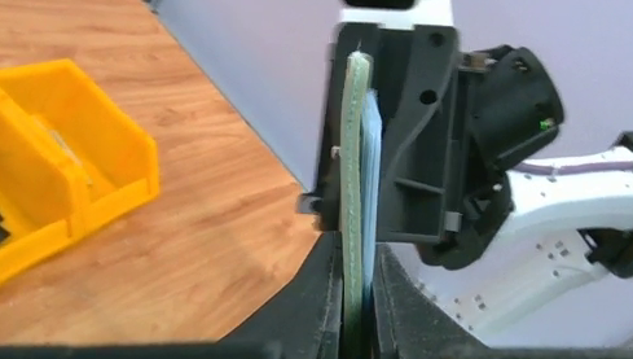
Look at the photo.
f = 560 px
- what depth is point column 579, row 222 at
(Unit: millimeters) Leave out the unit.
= 448
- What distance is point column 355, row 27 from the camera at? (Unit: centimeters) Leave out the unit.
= 26.2
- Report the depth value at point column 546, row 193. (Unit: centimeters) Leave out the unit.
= 41.5
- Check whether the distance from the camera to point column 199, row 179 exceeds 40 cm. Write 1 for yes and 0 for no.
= 1
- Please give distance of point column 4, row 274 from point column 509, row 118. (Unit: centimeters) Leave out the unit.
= 42.7
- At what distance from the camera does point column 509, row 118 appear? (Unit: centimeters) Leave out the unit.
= 32.1
